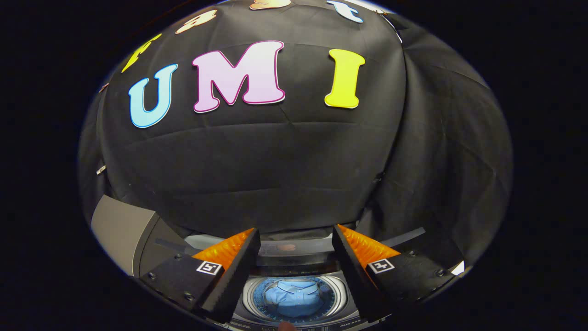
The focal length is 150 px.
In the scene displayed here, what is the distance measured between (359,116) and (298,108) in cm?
25.9

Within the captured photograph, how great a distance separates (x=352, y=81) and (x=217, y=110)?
1.736 ft

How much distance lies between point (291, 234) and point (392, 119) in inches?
35.90

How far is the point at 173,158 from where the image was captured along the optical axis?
1.691 feet

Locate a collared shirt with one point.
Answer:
(294,298)

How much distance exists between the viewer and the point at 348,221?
934mm

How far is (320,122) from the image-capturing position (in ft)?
1.80

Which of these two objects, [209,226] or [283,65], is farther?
[209,226]

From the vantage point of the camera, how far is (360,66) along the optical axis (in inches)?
16.50

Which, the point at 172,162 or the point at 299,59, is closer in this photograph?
the point at 299,59

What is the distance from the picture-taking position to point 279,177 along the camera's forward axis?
65.9cm

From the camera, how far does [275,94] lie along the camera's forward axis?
1.523ft

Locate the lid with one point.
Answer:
[294, 248]

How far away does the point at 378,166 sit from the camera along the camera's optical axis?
0.71m

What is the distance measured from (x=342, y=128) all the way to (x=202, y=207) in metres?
0.83

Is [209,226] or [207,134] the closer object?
[207,134]

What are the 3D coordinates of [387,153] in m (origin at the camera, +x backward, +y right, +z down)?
(-0.675, 0.463, -0.110)

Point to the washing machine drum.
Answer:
[248,294]

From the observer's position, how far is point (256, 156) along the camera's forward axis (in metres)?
0.59

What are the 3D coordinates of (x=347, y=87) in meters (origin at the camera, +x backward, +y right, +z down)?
(-0.474, 0.195, -0.375)
